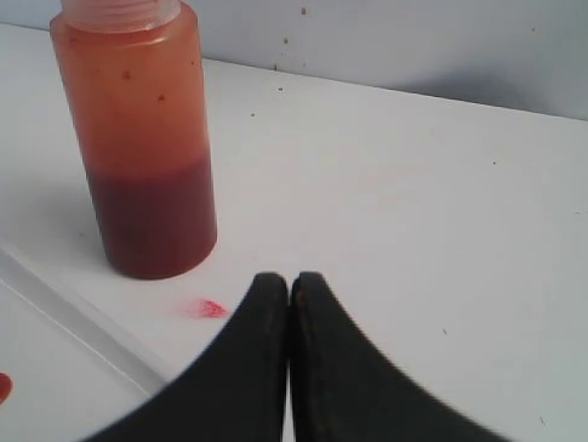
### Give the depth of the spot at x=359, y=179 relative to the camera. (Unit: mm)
438

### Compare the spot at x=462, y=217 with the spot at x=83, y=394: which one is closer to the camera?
spot at x=83, y=394

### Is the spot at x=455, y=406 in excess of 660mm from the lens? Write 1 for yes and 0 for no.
0

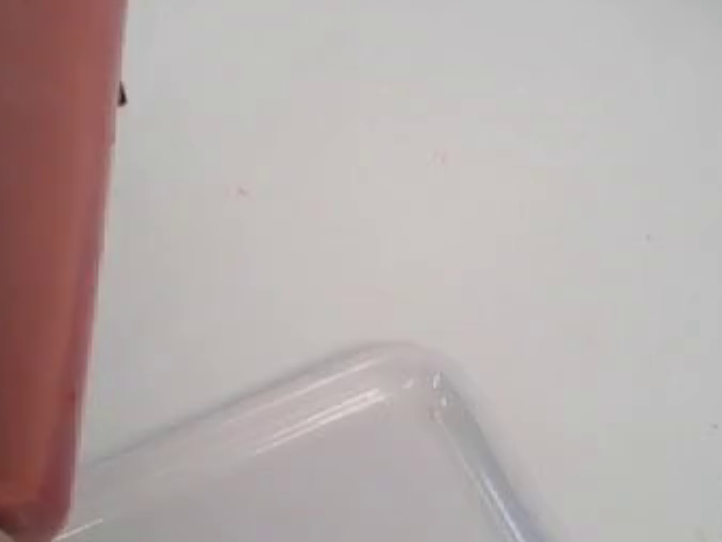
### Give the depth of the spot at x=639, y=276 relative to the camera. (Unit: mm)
387

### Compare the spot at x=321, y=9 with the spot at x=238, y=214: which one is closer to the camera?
spot at x=238, y=214

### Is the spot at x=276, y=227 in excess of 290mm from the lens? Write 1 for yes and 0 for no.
1

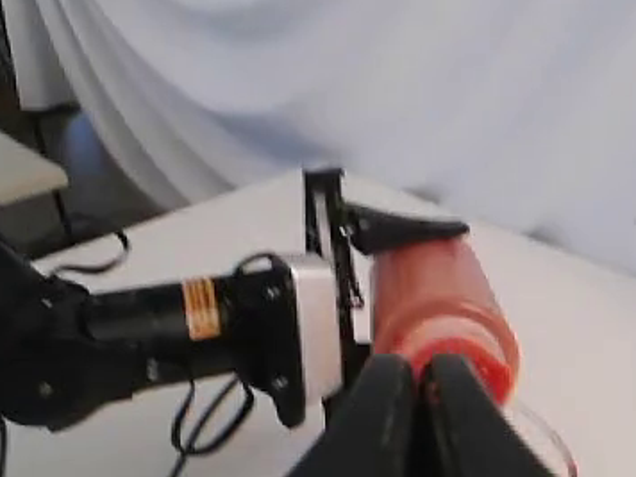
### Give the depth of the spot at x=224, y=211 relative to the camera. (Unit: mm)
1154

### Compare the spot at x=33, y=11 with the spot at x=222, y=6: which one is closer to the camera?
spot at x=222, y=6

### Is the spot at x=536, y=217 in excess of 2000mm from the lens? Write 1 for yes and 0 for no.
0

